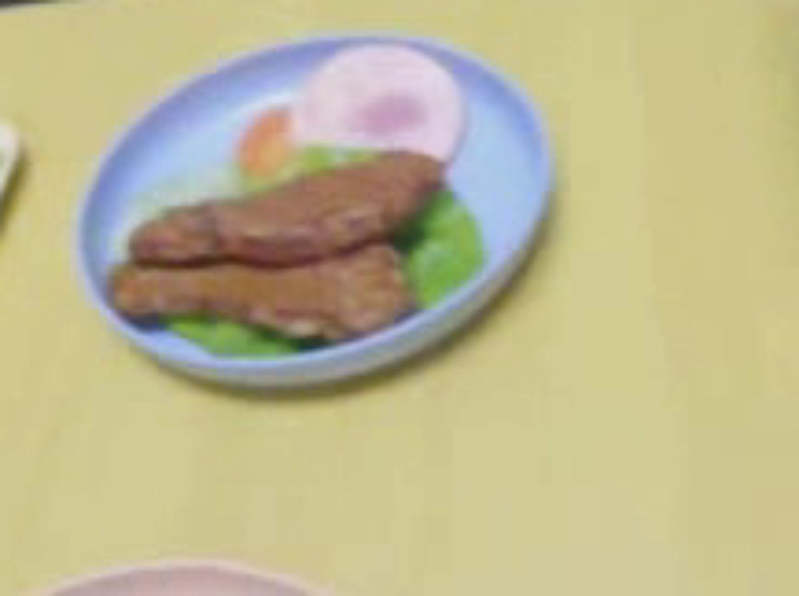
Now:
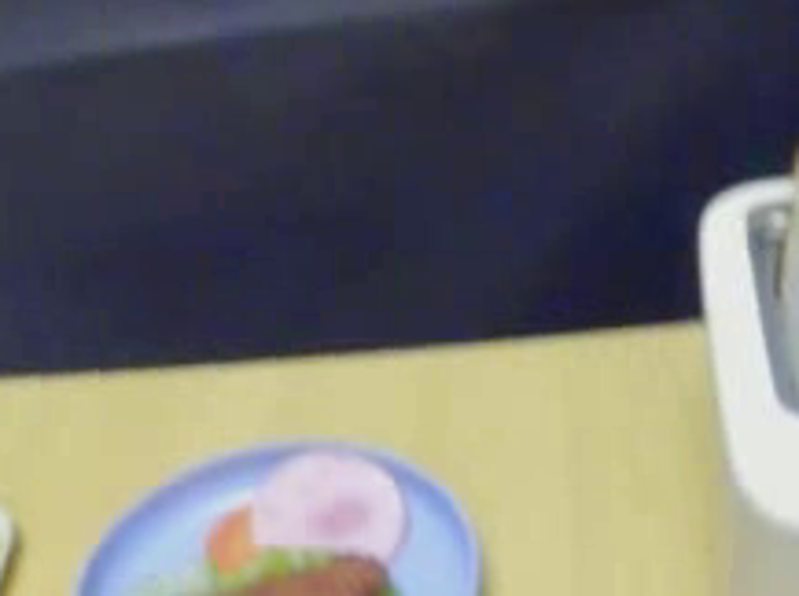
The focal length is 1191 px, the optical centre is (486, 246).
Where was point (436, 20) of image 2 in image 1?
out of view
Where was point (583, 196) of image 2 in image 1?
out of view
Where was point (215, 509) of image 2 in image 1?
[248, 108]
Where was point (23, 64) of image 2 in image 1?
out of view
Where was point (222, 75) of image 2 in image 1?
out of view
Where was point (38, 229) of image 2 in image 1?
out of view
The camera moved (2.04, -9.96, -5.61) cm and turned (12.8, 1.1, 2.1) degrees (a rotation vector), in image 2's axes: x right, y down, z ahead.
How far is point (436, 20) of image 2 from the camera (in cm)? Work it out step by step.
Match in image 1: out of view, so can't triangulate
Estimated depth: about 74.0 cm
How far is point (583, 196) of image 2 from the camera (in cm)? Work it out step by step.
Match in image 1: out of view, so can't triangulate
Estimated depth: about 81.2 cm
